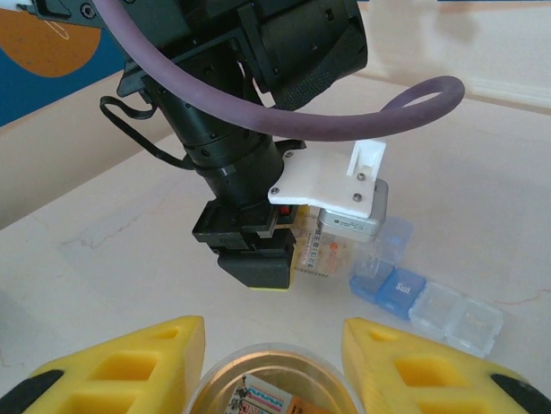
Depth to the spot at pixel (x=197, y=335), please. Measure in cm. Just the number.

8.2

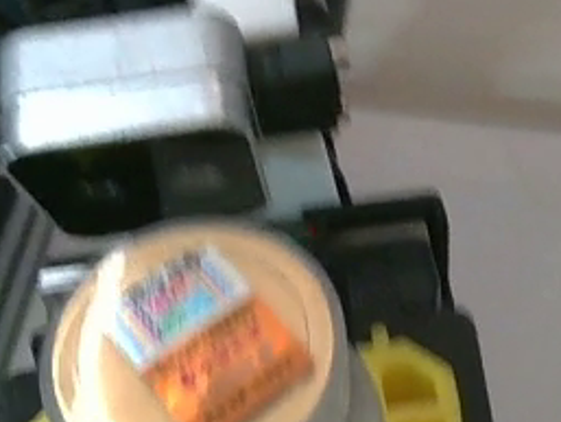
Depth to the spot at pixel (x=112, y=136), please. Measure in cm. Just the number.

14.0

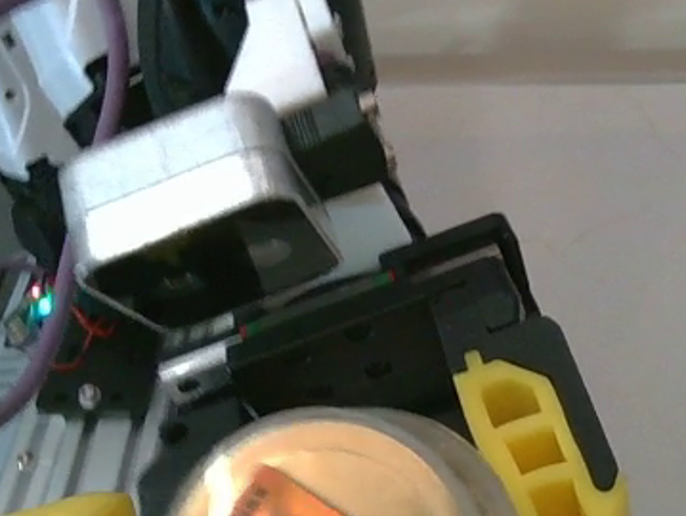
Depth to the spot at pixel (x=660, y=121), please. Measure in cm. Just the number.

63.5

